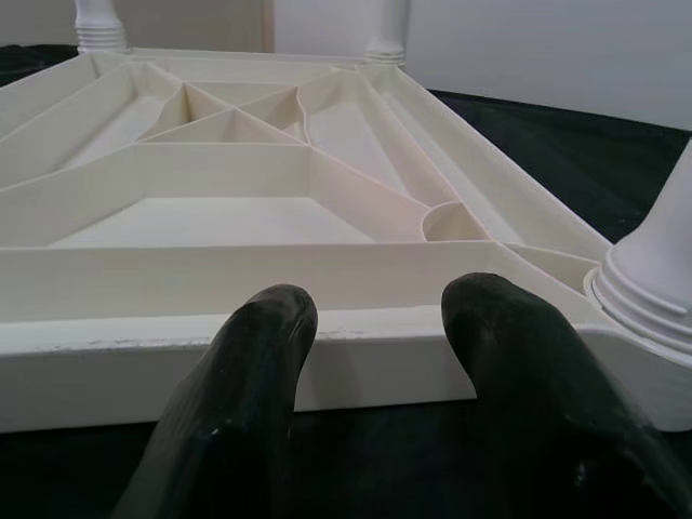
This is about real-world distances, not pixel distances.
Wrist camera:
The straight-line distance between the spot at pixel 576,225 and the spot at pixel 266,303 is 12.6 cm.
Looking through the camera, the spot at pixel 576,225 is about 15.7 cm away.
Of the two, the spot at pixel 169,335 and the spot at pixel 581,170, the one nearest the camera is the spot at pixel 169,335.
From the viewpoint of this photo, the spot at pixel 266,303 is 8.1 cm away.
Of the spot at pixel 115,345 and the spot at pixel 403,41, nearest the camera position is the spot at pixel 115,345.
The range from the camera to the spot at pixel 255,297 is 8.6 cm.
